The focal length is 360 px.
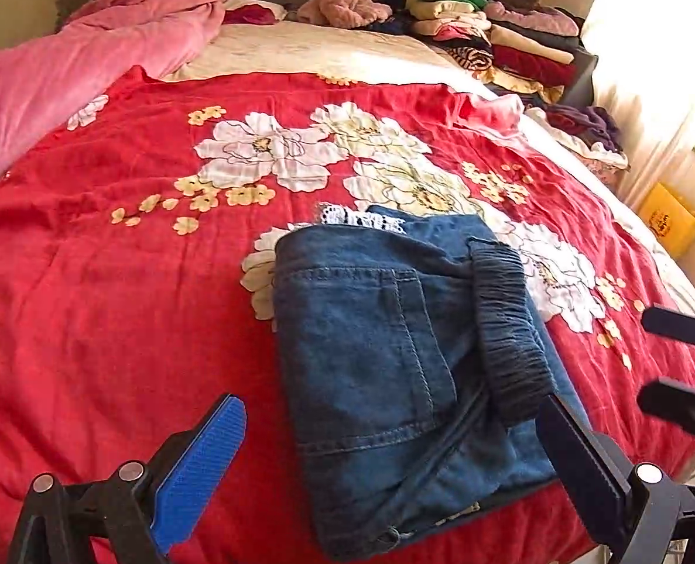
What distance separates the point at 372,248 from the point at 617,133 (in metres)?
1.790

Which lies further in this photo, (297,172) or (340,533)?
(297,172)

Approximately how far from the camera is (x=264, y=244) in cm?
27.3

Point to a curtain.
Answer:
[681, 43]

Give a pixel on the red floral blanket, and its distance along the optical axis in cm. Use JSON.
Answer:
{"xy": [95, 289], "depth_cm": 22.1}

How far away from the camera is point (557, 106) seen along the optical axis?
1412mm

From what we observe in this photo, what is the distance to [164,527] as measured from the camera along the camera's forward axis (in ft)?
0.190

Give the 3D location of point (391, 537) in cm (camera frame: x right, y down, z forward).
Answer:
(1.6, 10.7, 12.4)

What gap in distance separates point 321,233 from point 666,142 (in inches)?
68.73

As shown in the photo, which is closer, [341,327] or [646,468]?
[646,468]

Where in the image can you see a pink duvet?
[38,96]

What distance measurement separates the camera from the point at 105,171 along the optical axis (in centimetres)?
30.2

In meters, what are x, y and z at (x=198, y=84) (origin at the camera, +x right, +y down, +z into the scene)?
(-0.253, -0.325, 0.497)

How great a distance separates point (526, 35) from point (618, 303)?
180.6cm

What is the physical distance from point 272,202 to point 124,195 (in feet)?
0.495

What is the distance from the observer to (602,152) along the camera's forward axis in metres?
1.205

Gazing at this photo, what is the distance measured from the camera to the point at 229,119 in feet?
1.257

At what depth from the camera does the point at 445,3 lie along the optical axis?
133.7cm

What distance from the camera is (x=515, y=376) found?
0.158 metres

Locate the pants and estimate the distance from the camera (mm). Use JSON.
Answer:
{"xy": [406, 370], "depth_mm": 173}

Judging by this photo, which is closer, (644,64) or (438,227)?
(438,227)
